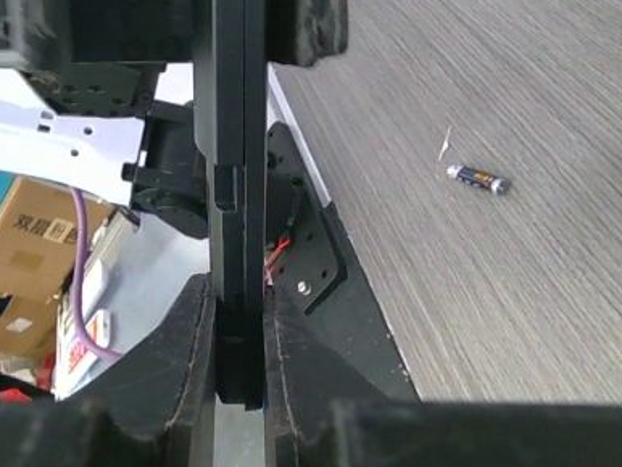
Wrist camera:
- From the camera's point of view, is the surface at [236, 334] or the surface at [33, 116] farther away?
= surface at [33, 116]
- Can you tell if the surface at [58, 49] is more than 20 centimetres away from the camera?
= No
- So how far away from us is the surface at [199, 231] in this picture, in cm? Leave out the unit.
= 46.7
- I'd like the distance from the camera to the surface at [60, 266]. Answer in cm. Leave out the unit.
= 97.4
- Give me the depth of the surface at [476, 355]. Answer in cm. Leave out the unit.
= 35.6
- Range to the surface at [479, 79], in cm? Leave out the unit.
= 41.1
- Not the pixel distance, the real one: how far is the surface at [479, 79] from the surface at [236, 334], in cm? Leave out the unit.
= 33.3
